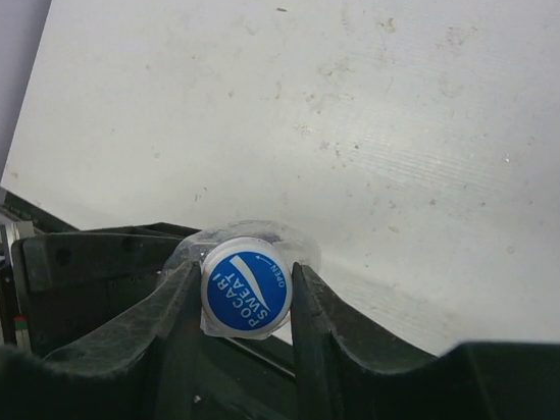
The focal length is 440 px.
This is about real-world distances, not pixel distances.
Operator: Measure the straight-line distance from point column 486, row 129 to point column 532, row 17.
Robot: Around 106 mm, point to point.
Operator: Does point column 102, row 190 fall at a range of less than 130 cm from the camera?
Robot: Yep.
